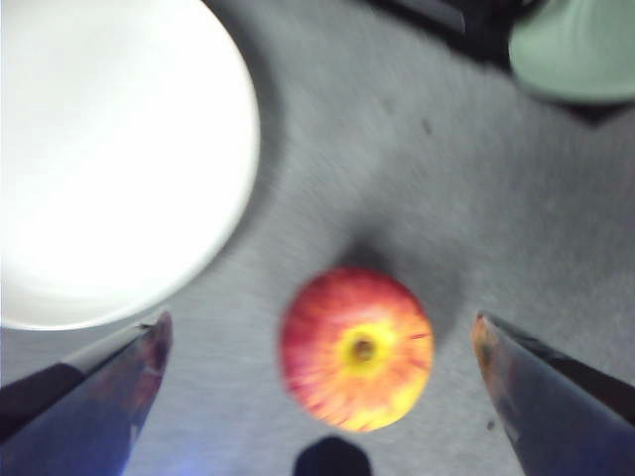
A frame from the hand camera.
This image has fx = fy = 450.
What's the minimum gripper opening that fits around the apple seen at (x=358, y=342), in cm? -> Something like 6.5 centimeters.
